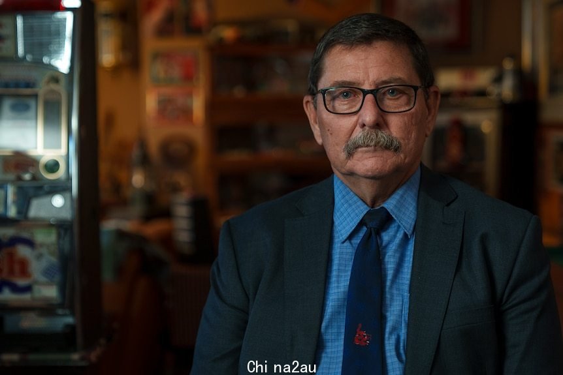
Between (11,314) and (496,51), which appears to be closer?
(11,314)

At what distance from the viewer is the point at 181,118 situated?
6.15m

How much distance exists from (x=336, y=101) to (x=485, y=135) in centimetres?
347

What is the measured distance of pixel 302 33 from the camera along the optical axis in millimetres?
5391

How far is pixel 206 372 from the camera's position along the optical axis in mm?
1441

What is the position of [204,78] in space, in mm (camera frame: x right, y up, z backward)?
(-654, 922, -5617)

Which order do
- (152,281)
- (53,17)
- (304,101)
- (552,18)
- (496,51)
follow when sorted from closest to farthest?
(304,101) < (53,17) < (152,281) < (552,18) < (496,51)

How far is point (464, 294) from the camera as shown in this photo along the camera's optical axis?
1.33 metres

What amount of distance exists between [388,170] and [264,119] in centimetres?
389

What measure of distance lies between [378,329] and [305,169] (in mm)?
3964

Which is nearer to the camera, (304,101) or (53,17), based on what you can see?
(304,101)

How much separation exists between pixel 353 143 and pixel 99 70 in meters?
5.53

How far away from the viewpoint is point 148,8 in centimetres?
603

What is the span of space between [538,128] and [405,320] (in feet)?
12.0

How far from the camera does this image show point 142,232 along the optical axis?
4.29 m

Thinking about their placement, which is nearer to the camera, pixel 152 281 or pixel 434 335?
pixel 434 335

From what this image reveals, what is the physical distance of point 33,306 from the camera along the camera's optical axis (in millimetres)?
2279

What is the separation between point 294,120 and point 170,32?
5.32 feet

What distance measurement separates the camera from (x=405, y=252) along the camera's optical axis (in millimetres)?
1411

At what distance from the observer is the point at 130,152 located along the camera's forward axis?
6410 millimetres

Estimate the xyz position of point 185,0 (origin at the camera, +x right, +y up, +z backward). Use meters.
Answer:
(-0.86, 1.69, -5.99)

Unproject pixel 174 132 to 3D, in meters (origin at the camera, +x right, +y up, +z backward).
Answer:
(-0.99, 0.51, -6.18)

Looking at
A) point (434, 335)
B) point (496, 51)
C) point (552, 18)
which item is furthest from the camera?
point (496, 51)
